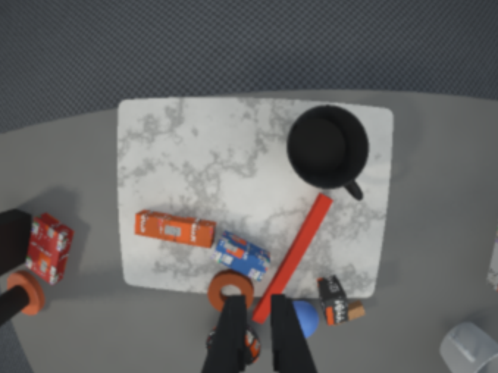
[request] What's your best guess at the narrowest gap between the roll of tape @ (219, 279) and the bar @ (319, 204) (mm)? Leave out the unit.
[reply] 12
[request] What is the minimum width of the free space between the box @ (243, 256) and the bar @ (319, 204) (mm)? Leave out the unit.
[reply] 22
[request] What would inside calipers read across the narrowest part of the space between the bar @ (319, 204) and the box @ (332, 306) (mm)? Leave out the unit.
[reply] 42
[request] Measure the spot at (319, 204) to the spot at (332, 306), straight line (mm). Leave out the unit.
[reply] 132
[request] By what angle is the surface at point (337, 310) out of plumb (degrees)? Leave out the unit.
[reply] 90
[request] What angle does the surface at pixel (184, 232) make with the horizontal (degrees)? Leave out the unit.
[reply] 0
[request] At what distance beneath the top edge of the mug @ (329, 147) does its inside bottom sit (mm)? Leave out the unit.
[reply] 73
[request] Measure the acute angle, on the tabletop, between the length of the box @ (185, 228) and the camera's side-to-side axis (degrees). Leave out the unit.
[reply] 8
